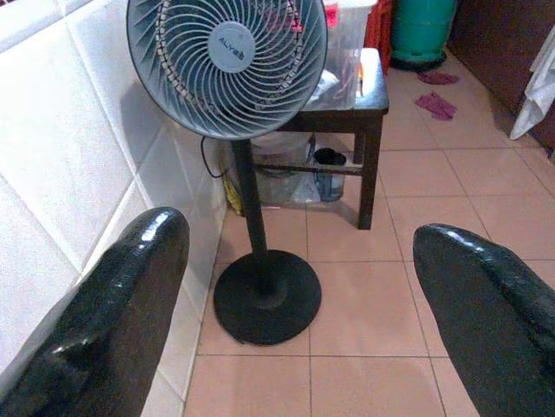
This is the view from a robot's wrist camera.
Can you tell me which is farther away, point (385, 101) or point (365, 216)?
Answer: point (365, 216)
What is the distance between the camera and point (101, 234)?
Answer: 467 millimetres
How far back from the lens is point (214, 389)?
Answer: 791 millimetres
